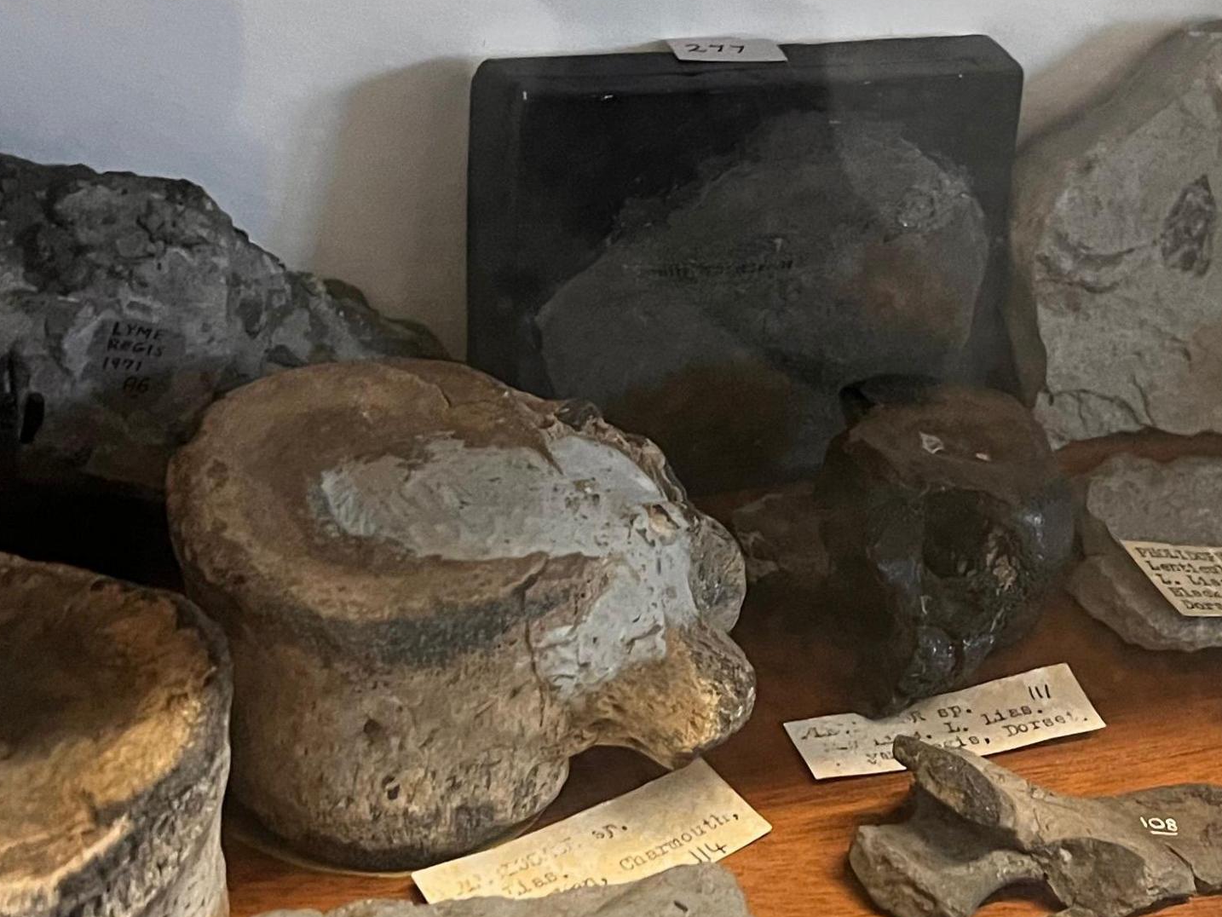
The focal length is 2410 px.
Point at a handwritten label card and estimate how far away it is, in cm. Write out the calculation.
Location: (611, 840)
Edges: (417, 892), (755, 807)
Size in pixels = √((755 - 417)² + (892 - 807)²) = 349 px
Real size ≈ 7.2 cm
Distance = focal length × real size / size in pixels = 2410 × 7.2 / 349 = 49.7 cm
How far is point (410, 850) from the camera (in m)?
0.480
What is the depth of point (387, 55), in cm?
54.9
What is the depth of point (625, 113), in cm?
54.7
